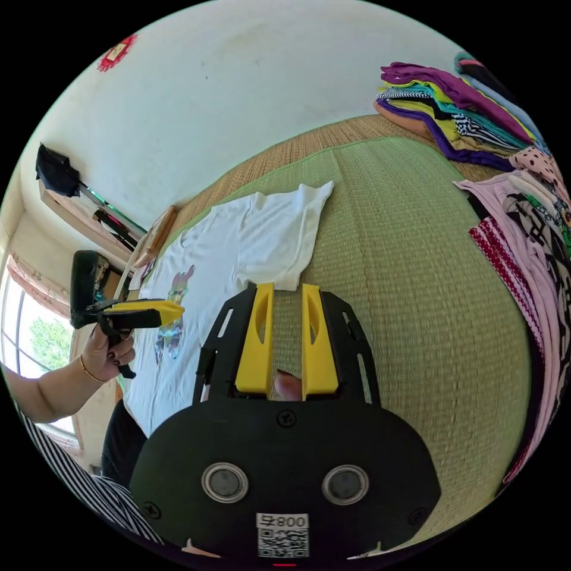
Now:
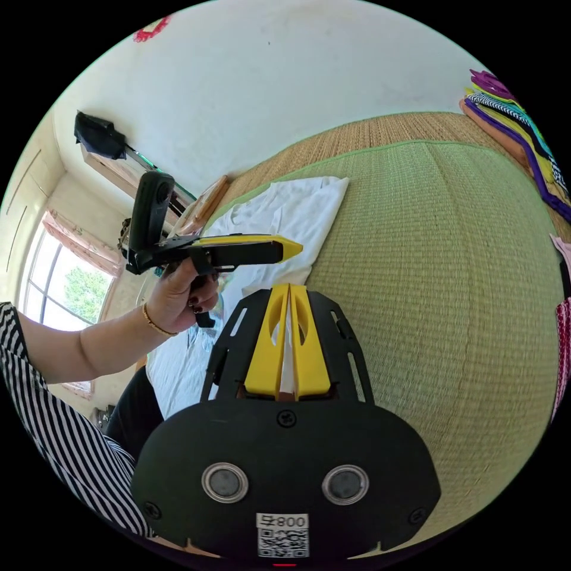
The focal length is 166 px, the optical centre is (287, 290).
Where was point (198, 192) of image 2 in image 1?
[148, 224]
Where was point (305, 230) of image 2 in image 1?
[239, 239]
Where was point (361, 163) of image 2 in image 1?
[281, 178]
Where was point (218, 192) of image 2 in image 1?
[167, 222]
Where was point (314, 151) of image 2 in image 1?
[246, 174]
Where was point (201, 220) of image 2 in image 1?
[154, 250]
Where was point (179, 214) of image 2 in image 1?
[132, 248]
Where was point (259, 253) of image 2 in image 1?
moved
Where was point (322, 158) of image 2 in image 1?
[252, 179]
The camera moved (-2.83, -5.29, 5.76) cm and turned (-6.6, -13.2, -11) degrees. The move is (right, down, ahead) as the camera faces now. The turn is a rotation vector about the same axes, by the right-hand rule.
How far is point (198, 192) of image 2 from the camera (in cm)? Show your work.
Same point in image 1: (148, 224)
Lens distortion: too large to triangulate
Depth ≈ 102.0 cm
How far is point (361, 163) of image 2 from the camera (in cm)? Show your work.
Same point in image 1: (281, 178)
Lens distortion: too large to triangulate
Depth ≈ 25.8 cm
